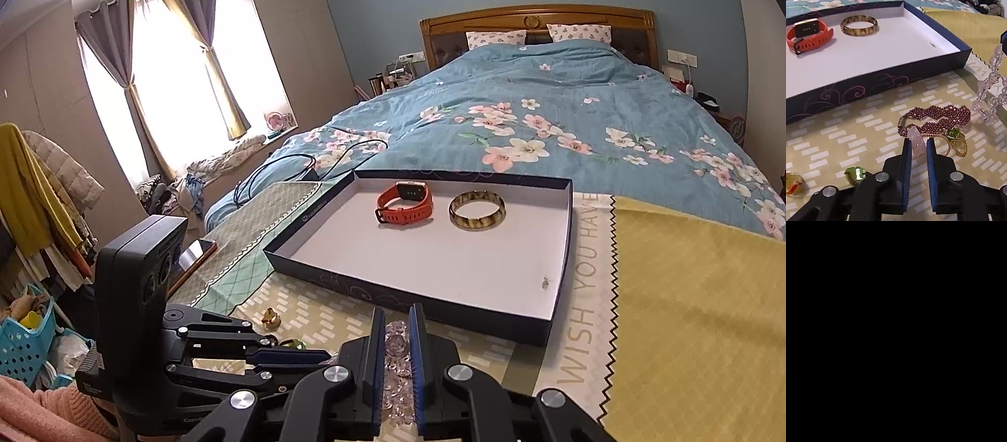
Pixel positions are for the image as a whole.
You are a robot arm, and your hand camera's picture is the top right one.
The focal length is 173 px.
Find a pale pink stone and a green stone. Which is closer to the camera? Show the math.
Pale pink stone: at (918, 141), depth ≈ 13.6 cm
Green stone: at (955, 134), depth ≈ 15.6 cm
Depths: 13.6 < 15.6
Closer to the camera: pale pink stone
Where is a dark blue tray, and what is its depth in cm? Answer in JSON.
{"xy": [849, 93], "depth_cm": 14.6}
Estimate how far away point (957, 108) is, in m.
0.181
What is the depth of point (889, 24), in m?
0.278
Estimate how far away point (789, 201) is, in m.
0.083
